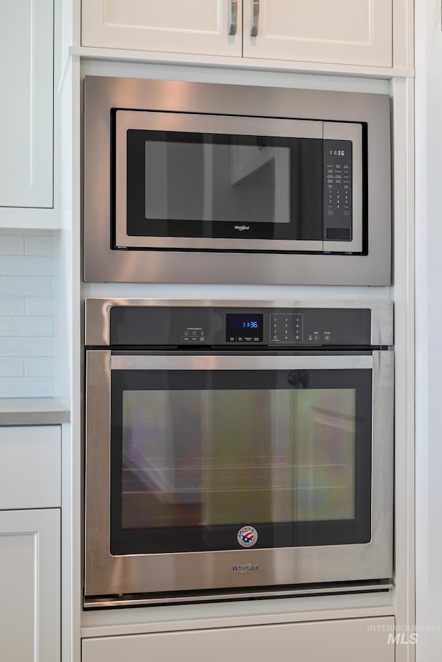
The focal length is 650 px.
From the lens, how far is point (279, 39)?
59.8 inches

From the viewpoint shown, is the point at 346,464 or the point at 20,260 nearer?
the point at 346,464

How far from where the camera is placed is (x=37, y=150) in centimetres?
183

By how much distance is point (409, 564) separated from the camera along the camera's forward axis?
1.56m

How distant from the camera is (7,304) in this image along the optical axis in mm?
2051

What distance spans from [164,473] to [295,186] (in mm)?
730

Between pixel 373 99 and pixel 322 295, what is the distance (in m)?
0.49

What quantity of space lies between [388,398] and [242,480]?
15.8 inches

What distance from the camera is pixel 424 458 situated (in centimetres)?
154

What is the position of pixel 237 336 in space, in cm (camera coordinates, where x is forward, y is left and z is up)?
(149, -4, -1)

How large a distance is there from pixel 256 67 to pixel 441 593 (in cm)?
128

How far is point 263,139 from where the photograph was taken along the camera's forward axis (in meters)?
1.52

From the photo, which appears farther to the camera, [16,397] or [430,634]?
[16,397]

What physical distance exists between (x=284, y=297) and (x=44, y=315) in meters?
0.89

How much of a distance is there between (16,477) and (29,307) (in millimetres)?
726

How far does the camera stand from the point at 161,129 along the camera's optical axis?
1.47 metres

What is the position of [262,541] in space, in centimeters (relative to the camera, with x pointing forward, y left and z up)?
(150, -10, -48)

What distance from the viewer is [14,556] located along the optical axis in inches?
58.2

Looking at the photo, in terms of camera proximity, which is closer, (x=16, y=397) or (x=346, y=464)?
(x=346, y=464)

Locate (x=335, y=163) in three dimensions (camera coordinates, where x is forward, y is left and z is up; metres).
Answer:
(1.55, -0.27, 0.40)

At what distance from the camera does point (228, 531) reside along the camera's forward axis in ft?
4.88
